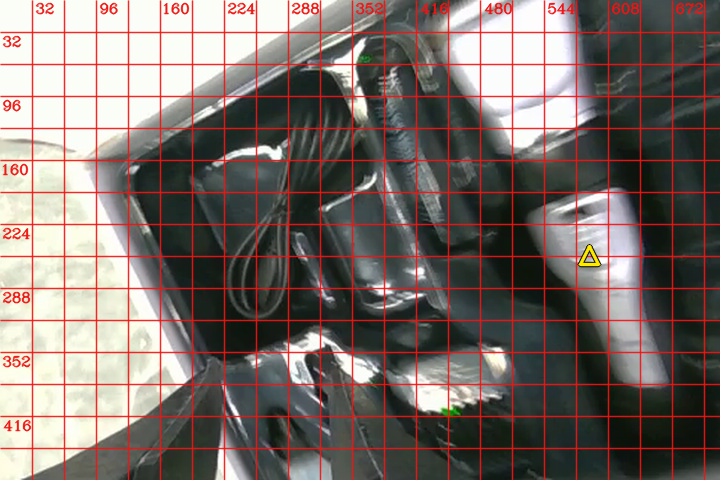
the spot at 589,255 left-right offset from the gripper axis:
right by 107 mm
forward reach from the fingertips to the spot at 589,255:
63 mm
